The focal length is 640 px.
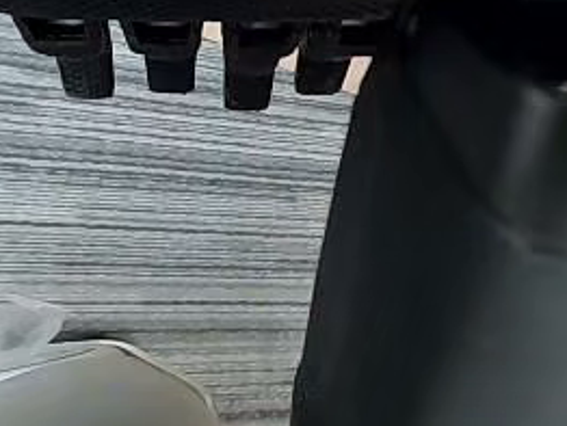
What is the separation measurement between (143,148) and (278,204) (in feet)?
0.471

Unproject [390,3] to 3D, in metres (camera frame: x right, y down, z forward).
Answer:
(0.010, -0.021, 0.065)

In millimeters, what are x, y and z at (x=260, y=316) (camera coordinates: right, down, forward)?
(-22, 98, 609)

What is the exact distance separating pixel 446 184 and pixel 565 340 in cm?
1.5

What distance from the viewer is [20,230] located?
1.703 feet

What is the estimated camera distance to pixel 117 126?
571mm

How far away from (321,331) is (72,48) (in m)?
0.069

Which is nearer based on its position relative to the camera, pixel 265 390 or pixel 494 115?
pixel 494 115

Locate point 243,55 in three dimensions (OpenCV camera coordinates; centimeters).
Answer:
(-0.7, -2.7, 11.1)

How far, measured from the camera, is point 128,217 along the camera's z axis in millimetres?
564

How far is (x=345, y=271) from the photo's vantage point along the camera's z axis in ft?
0.220

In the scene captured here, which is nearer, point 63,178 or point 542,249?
point 542,249

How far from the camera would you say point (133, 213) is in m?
0.566

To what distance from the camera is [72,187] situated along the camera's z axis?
0.545m

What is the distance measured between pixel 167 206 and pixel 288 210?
0.125 metres

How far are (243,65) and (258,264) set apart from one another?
505mm

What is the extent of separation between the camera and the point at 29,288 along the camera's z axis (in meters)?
0.515

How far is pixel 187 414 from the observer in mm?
138

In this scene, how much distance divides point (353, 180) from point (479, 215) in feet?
0.063

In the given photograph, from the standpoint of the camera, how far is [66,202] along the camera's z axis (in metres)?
0.540
